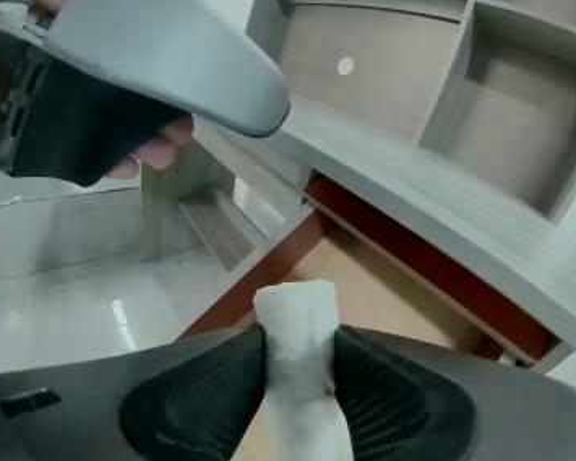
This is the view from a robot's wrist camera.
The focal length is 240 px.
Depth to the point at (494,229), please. About 4.3 inches from the camera.
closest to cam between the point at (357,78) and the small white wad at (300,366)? Going with the small white wad at (300,366).
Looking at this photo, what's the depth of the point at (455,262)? 5.2 inches from the camera.
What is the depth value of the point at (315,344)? About 3.8 inches.
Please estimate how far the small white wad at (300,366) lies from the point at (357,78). They're about 25.3 inches apart.
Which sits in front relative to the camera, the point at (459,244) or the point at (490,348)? The point at (459,244), I think.
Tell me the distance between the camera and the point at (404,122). Depth: 19.0 inches.
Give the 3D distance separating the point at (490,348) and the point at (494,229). The distance is about 3.8 inches.
